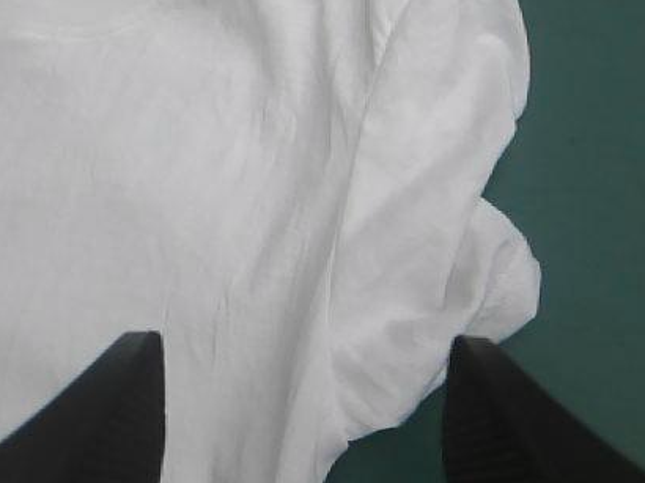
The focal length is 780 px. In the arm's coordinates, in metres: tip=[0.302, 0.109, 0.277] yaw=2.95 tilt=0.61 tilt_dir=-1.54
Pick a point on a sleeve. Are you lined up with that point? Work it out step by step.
Sleeve: at (431, 268)
Going straight down, the gripper lands at: (365, 377)
Offset right in the picture ≈ 0.026 m
Offset up in the picture ≈ 0.042 m
Picture right, in the arm's axes = (cos(yaw), sin(yaw)) = (cos(2.95), sin(2.95)) = (-0.982, 0.190)
Picture up, in the arm's axes = (-sin(yaw), cos(yaw)) = (-0.190, -0.982)
Move = offset right * picture right + offset up * picture up = 0.026 * (-0.982, 0.190) + 0.042 * (-0.190, -0.982) = (-0.034, -0.036) m
Target = tip + move = (0.302, 0.109) + (-0.034, -0.036) = (0.268, 0.073) m
Length of the move = sqrt((-0.034)^2 + (-0.036)^2) = 0.050 m
Lined up (within 0.02 m)? 0.050 >= 0.02, so no
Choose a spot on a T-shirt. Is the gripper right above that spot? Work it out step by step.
T-shirt: at (191, 92)
Going straight down, the gripper lands at: (365, 377)
Offset right in the picture ≈ -0.078 m
Offset up in the picture ≈ 0.121 m
Picture right, in the arm's axes = (cos(yaw), sin(yaw)) = (cos(2.95), sin(2.95)) = (-0.982, 0.190)
Picture up, in the arm's axes = (-sin(yaw), cos(yaw)) = (-0.190, -0.982)
Move = offset right * picture right + offset up * picture up = -0.078 * (-0.982, 0.190) + 0.121 * (-0.190, -0.982) = (0.054, -0.134) m
Target = tip + move = (0.302, 0.109) + (0.054, -0.134) = (0.356, -0.025) m
Length of the move = sqrt(0.054^2 + (-0.134)^2) = 0.144 m
Lined up (within 0.02 m)? 0.144 >= 0.02, so no
